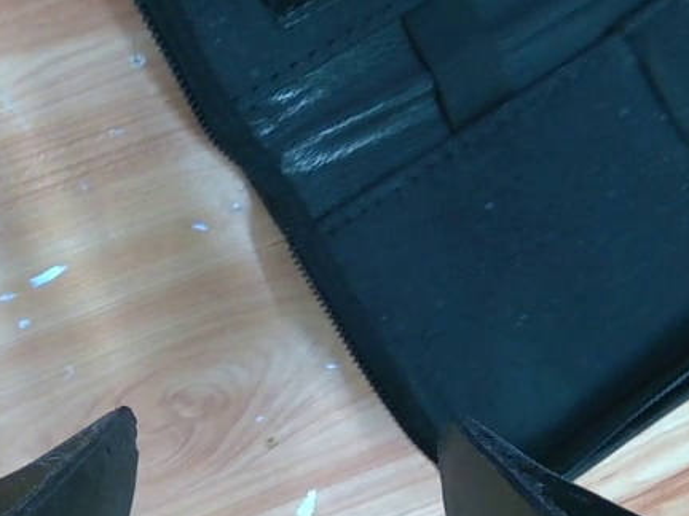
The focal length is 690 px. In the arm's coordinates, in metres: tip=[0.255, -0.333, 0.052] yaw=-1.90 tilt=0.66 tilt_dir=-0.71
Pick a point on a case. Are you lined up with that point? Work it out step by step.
Case: pixel (594, 168)
Where the gripper would land, going straight down: (245, 371)
Offset right in the image ~ 0.086 m
Offset up in the image ~ 0.055 m
Image right, in the arm's axes = (cos(yaw), sin(yaw)) = (cos(-1.90), sin(-1.90)) = (-0.323, -0.946)
Image up, in the arm's axes = (-sin(yaw), cos(yaw)) = (0.946, -0.323)
Move = offset right * image right + offset up * image up = 0.086 * (-0.323, -0.946) + 0.055 * (0.946, -0.323) = (0.024, -0.099) m
Target = tip + move = (0.255, -0.333) + (0.024, -0.099) = (0.279, -0.432) m
Distance to move = sqrt(0.024**2 + (-0.099)**2) = 0.102 m
Lined up (within 0.02 m)? 0.102 >= 0.02, so no
